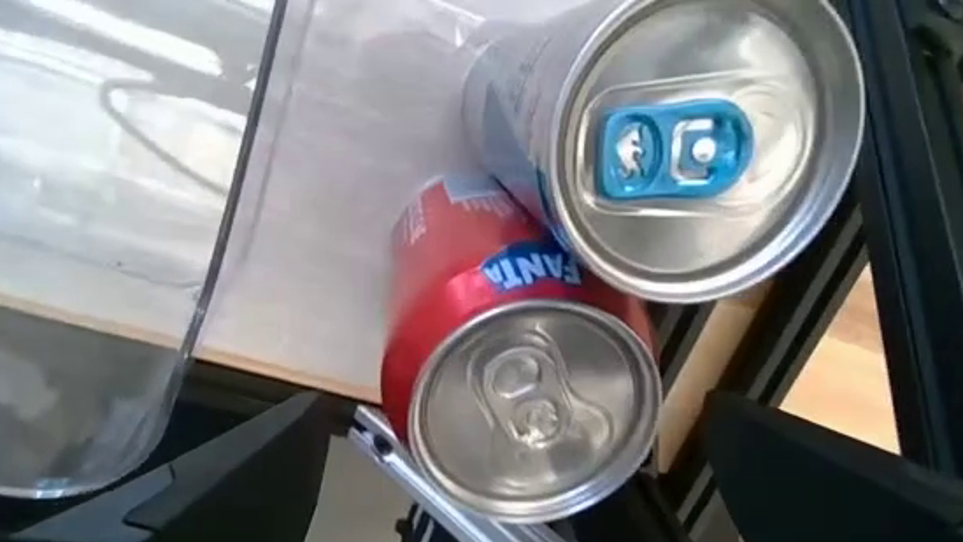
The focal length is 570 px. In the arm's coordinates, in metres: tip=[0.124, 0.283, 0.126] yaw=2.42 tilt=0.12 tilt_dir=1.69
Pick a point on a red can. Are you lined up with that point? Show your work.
Red can: at (520, 413)
Going straight down, the gripper lands at: (514, 380)
Offset right in the picture ≈ 0.001 m
Offset up in the picture ≈ -0.009 m
Picture right, in the arm's axes = (cos(yaw), sin(yaw)) = (cos(2.42), sin(2.42)) = (-0.751, 0.661)
Picture up, in the arm's axes = (-sin(yaw), cos(yaw)) = (-0.661, -0.751)
Move = offset right × picture right + offset up × picture up = 0.001 × (-0.751, 0.661) + (-0.009) × (-0.661, -0.751) = (0.005, 0.007) m
Goal = tip + move = (0.124, 0.283) + (0.005, 0.007) = (0.129, 0.290) m
Distance to move = √(0.005² + 0.007²) = 0.009 m
Lined up (within 0.02 m)? 0.009 < 0.02, so yes
